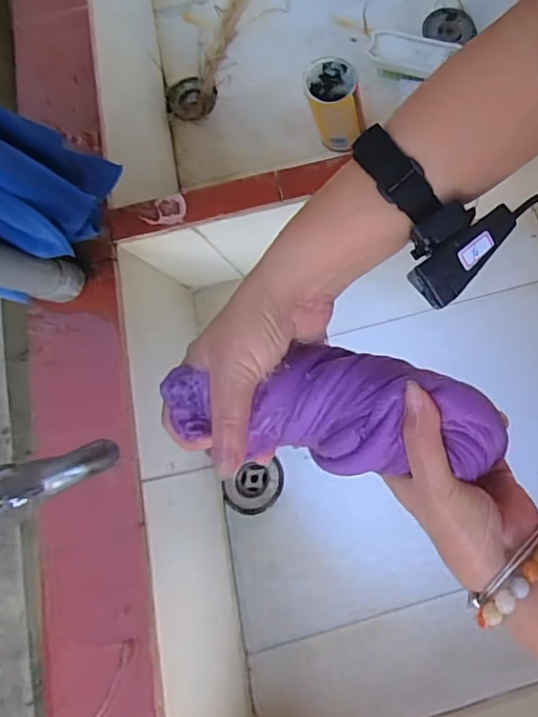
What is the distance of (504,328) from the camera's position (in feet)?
2.026

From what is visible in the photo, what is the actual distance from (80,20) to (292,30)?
0.291m

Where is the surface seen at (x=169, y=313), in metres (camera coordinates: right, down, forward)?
(-0.099, -0.069, 0.690)

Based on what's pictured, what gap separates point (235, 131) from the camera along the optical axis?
70.8 centimetres

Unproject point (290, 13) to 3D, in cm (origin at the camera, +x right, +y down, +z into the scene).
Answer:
(3.5, -51.3, 72.0)

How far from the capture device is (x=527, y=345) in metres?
0.611

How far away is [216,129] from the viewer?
715 millimetres

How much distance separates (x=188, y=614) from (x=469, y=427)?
41.8cm

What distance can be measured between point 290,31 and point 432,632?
0.774 metres

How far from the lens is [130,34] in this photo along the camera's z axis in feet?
2.425

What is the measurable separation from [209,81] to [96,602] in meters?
0.608

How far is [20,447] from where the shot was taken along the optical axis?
1.355 metres

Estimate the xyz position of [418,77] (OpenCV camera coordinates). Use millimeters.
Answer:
(202, -384, 637)

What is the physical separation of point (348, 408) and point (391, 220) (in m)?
0.112

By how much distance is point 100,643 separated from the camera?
19.83 inches

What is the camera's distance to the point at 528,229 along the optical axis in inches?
23.73

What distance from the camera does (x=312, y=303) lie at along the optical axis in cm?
33.1
